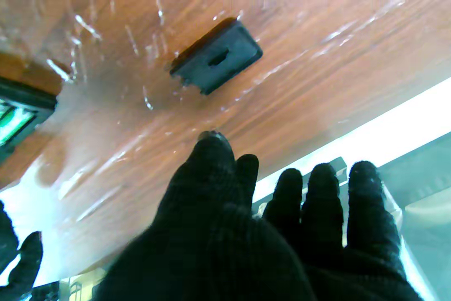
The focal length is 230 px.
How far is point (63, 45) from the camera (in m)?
0.12
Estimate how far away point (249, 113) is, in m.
0.25
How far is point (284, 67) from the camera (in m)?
0.20
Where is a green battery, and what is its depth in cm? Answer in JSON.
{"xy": [18, 116], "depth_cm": 13.4}
